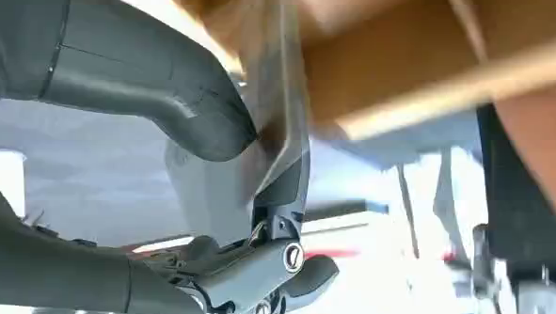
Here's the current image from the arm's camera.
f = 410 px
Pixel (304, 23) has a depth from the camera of 23.9cm.
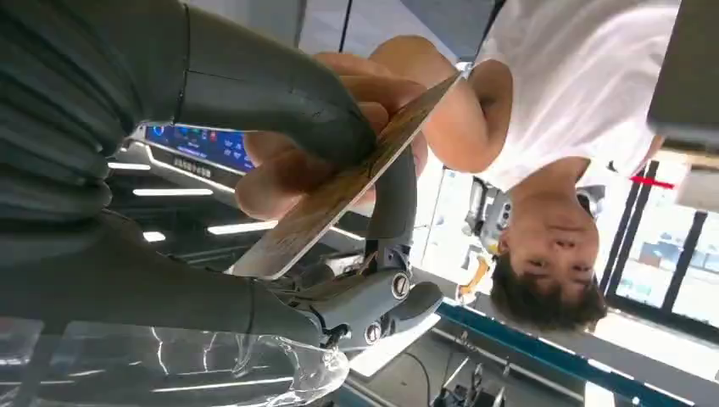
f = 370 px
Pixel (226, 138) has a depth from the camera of 657.8cm.
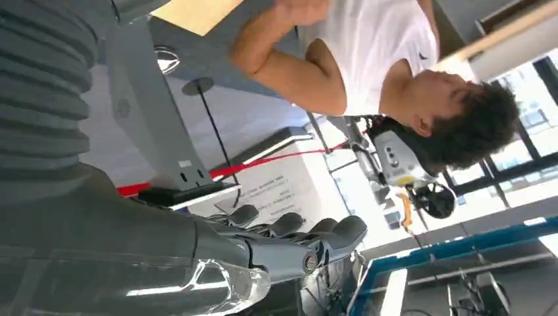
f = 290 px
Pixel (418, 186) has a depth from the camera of 170.3cm.
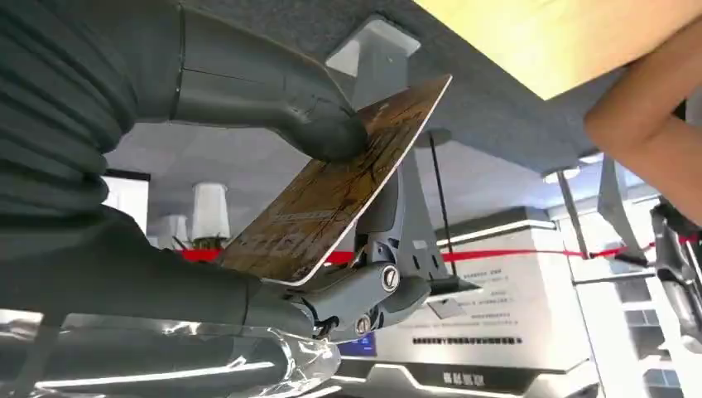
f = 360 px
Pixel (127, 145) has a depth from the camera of 208.2cm.
